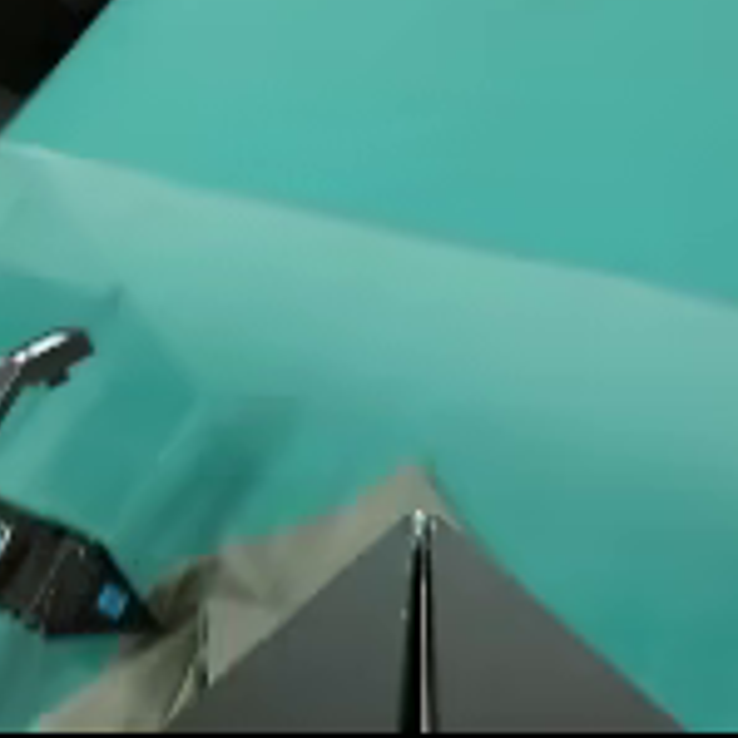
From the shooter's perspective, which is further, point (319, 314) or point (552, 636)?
point (319, 314)

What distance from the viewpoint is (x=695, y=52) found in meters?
0.890

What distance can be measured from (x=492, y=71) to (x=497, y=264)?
0.692 feet

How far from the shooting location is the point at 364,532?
28.46 inches

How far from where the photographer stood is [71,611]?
664mm

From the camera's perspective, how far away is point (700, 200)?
0.803 m

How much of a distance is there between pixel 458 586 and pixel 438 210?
744 mm

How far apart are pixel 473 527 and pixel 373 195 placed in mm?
310

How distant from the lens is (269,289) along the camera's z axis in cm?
86.7

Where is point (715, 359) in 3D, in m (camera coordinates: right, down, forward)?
(0.221, -0.006, 0.725)

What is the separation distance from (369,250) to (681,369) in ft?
0.842

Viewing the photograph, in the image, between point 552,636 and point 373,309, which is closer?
point 552,636

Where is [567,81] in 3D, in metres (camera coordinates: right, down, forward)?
(0.158, -0.230, 0.910)

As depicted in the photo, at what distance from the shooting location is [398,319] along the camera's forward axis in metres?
0.814

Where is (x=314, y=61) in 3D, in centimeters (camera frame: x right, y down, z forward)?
(-4.9, -27.4, 101.4)

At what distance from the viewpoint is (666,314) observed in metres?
0.753

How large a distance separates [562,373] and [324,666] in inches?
25.54

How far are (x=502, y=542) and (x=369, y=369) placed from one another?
0.170 meters

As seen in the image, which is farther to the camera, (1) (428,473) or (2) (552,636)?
(1) (428,473)

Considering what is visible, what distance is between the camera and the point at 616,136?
0.860m

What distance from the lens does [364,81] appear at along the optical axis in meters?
0.979
